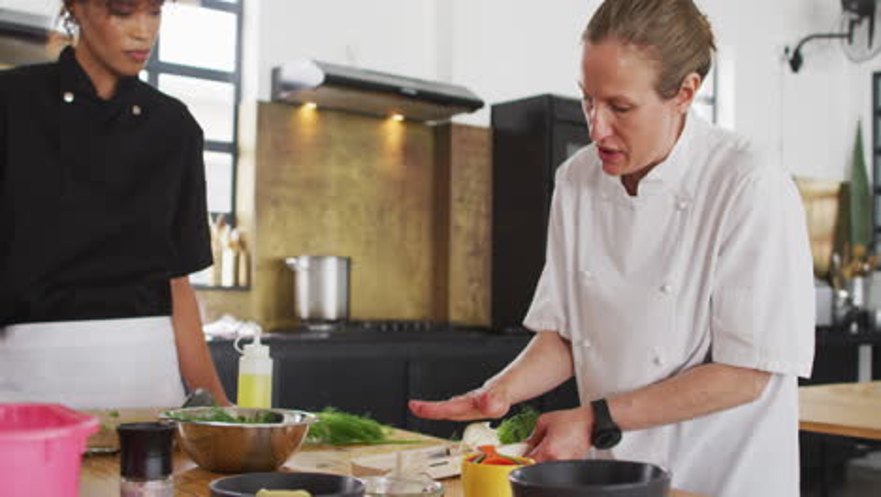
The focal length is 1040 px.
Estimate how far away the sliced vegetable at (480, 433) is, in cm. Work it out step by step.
Edge pixels: (461, 440), (498, 437)
Physical size ≈ 6.5 cm
Size in pixels = sqrt((498 - 461)^2 + (440 - 437)^2) = 37 px
Depth = focal length * physical size / size in pixels = 1040 * 6.5 / 37 = 182.7 cm
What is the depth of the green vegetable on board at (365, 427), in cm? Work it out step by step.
Edge pixels: (308, 431), (414, 441)
Physical size ≈ 19.1 cm
Size in pixels = sqrt((414 - 308)^2 + (441 - 431)^2) = 106 px
Depth = focal length * physical size / size in pixels = 1040 * 19.1 / 106 = 187.4 cm
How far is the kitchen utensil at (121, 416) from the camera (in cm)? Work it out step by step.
Edge pixels: (83, 410), (168, 409)
Physical size ≈ 14.6 cm
Size in pixels = sqrt((168 - 83)^2 + (410 - 409)^2) = 85 px
Depth = focal length * physical size / size in pixels = 1040 * 14.6 / 85 = 178.6 cm
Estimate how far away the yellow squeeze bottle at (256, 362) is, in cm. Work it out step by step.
Edge pixels: (256, 326), (259, 408)
Physical size ≈ 13.9 cm
Size in pixels = sqrt((259 - 256)^2 + (408 - 326)^2) = 82 px
Depth = focal length * physical size / size in pixels = 1040 * 13.9 / 82 = 176.3 cm
